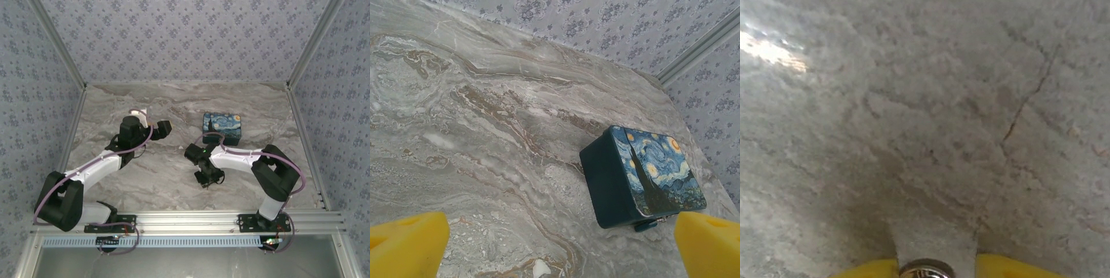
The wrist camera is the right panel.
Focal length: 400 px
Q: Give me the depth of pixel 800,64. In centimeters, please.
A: Depth: 6.8 centimeters.
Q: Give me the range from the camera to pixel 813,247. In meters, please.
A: It's 0.091 meters away.
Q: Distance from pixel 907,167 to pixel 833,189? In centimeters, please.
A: That's roughly 1.6 centimeters.
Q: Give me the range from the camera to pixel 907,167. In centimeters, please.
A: The camera is 8.0 centimeters from pixel 907,167.
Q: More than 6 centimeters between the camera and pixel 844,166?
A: yes
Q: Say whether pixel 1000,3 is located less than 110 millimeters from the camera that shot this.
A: yes
